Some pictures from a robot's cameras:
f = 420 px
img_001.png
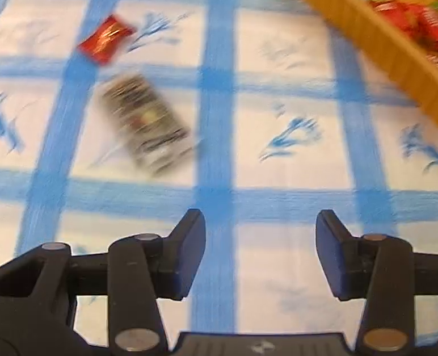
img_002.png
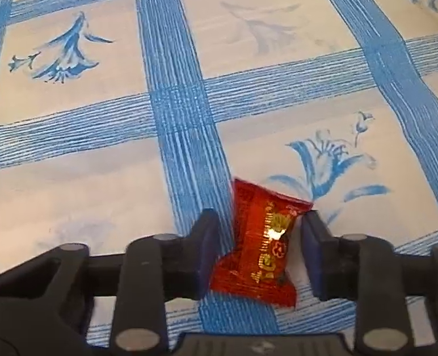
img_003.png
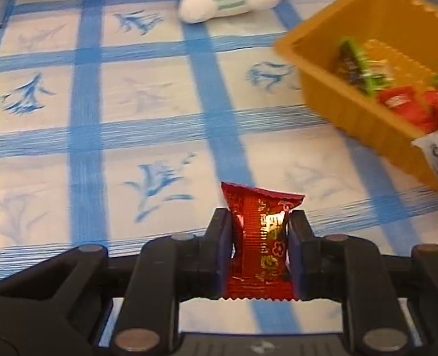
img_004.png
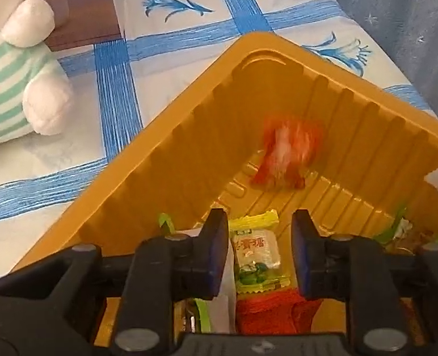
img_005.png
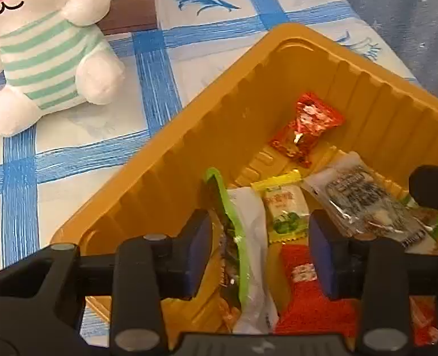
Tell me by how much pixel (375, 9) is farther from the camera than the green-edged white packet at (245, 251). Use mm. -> 376 mm
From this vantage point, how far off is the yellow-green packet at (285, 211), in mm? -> 257 mm
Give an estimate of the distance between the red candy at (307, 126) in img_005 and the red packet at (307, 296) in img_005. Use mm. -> 114 mm
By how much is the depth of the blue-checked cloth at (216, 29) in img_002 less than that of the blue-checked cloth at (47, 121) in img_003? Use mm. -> 121 mm
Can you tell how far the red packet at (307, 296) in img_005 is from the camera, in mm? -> 217 mm
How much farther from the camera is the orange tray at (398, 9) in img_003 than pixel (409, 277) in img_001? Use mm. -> 341 mm
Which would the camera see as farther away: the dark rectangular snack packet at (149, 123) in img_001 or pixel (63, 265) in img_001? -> The dark rectangular snack packet at (149, 123) in img_001
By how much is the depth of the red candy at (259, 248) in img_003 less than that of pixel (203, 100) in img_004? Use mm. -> 67 mm
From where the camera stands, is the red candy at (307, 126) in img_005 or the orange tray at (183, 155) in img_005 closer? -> The orange tray
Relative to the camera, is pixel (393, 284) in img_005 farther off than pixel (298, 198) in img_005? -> No
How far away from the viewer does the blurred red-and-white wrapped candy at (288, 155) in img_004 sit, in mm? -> 237 mm
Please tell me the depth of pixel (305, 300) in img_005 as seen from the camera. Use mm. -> 216 mm
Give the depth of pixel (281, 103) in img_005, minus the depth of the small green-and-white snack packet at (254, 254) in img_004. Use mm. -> 66 mm
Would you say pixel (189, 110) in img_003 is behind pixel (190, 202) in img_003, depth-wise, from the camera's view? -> Yes
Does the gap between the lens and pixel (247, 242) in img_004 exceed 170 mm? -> Yes
